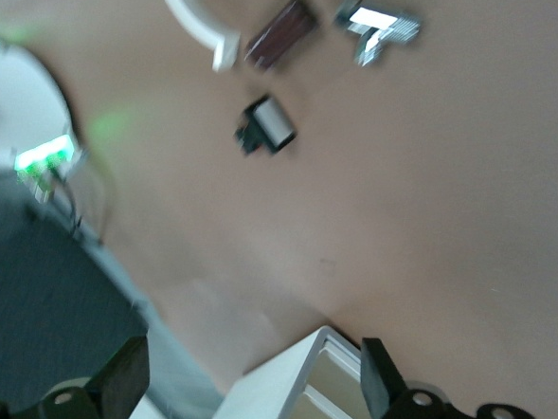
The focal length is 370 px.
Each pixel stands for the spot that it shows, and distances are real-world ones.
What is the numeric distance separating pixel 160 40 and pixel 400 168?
0.905 feet

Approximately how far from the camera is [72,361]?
69.5 centimetres

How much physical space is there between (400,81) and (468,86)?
0.05m

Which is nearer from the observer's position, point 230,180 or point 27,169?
point 230,180

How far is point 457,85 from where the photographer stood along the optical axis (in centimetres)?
27.0

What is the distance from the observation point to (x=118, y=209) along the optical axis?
24.35 inches

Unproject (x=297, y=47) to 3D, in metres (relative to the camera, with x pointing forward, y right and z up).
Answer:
(0.315, 0.016, 0.138)

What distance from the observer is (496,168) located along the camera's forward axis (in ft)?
0.94

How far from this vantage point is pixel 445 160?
30.4cm

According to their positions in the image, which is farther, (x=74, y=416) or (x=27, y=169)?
(x=27, y=169)

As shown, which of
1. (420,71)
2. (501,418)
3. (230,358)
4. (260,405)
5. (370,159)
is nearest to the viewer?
(501,418)

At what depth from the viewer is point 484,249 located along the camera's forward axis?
0.33m

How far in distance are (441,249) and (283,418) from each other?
0.25m

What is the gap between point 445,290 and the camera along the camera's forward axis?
0.38 m

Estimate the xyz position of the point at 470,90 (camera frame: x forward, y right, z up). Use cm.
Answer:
(26.8, 13.9, 8.6)

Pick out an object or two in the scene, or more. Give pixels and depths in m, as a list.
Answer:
- cabinet (285, 396): 0.421 m

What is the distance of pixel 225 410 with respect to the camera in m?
0.65

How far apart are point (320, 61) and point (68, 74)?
1.206 ft
